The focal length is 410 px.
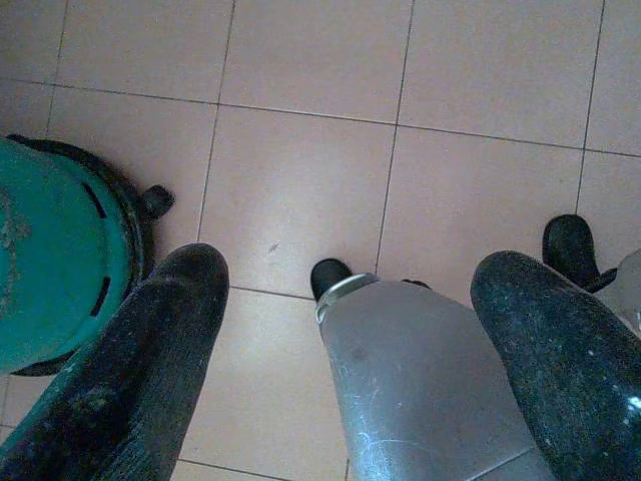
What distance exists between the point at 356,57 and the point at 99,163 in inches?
16.51

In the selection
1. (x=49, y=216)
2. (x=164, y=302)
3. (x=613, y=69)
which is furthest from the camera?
(x=613, y=69)

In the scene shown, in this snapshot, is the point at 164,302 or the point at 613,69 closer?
the point at 164,302

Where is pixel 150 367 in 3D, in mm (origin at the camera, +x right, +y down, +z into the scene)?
(-26, 20, 61)

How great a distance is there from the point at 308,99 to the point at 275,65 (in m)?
0.08

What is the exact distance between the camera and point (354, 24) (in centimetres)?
62.7

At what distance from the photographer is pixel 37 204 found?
40.1 centimetres

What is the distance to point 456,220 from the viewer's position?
61.5 centimetres

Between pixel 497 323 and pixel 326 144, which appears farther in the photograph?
pixel 326 144

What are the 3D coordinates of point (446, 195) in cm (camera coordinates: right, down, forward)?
(18.7, -6.5, 61.7)

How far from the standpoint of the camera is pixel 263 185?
2.072ft

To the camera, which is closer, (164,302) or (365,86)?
(164,302)

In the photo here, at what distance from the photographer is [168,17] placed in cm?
64.8

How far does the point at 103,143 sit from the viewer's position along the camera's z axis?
0.65 m

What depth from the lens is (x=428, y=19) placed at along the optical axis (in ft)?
2.03

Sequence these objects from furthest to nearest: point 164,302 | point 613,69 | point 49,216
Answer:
point 613,69
point 49,216
point 164,302

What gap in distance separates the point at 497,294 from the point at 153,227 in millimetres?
628

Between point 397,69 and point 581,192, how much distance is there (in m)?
0.34

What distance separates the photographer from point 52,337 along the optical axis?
43.3 cm

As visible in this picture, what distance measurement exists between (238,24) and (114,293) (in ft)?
1.47

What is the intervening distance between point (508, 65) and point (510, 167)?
15.6cm

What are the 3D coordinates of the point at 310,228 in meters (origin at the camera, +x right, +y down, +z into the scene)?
(-0.020, -0.014, 0.628)

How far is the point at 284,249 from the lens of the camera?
2.067 ft
